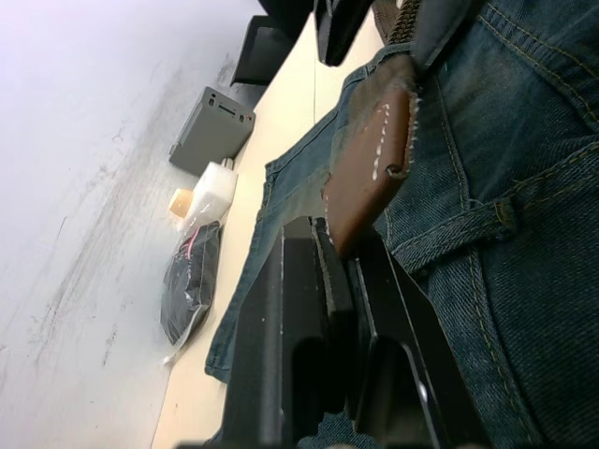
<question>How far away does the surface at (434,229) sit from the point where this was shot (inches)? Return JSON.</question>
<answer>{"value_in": 6.5}</answer>
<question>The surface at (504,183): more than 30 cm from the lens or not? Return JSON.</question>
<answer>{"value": false}</answer>
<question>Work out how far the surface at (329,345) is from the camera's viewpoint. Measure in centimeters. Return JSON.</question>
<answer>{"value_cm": 6.2}</answer>
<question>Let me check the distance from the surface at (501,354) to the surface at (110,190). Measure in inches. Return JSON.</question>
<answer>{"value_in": 27.2}</answer>
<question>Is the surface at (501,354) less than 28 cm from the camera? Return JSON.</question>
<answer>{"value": true}</answer>
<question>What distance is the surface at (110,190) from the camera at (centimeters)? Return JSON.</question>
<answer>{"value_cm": 66.9}</answer>
